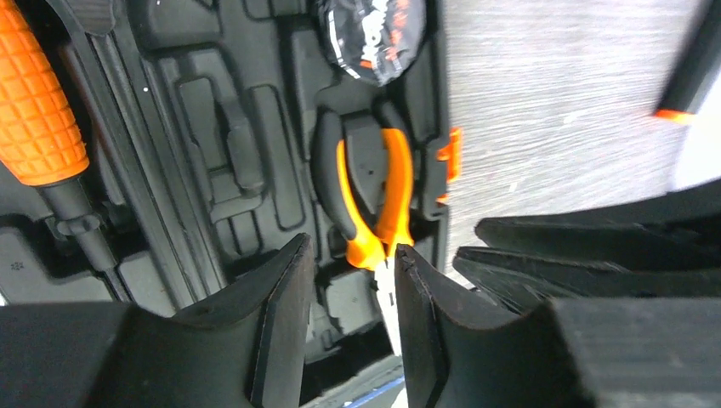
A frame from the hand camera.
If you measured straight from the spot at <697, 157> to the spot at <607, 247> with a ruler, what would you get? Around 0.55 meters, point to point.
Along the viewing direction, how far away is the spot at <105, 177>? I'd say 0.14 meters.
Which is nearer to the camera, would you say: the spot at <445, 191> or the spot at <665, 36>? It's the spot at <445, 191>.
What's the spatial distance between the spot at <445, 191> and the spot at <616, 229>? I'd say 0.10 meters.
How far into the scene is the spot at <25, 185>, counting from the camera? It's about 0.13 meters away.
